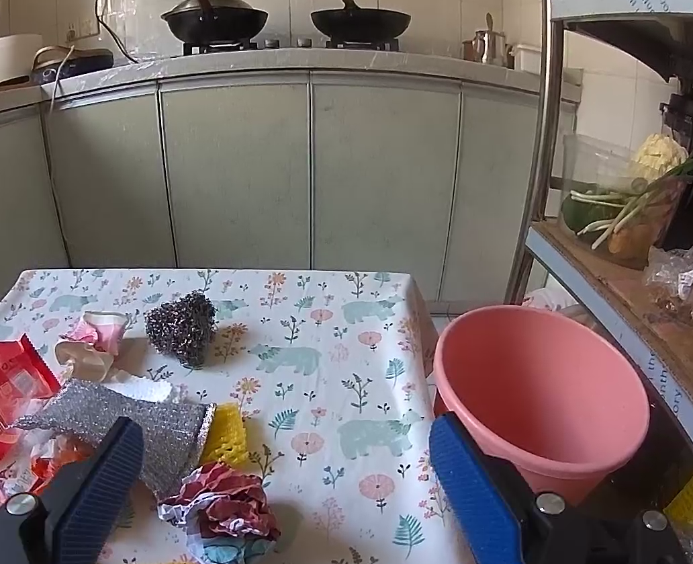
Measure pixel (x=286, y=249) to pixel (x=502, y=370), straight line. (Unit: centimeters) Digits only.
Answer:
81.2
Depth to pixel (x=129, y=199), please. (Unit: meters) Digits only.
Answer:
1.038
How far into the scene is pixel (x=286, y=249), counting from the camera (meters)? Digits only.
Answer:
1.159
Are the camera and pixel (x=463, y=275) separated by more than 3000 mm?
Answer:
no
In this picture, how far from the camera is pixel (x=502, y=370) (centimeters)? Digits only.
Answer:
45.3
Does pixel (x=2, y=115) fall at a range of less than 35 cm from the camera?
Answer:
no
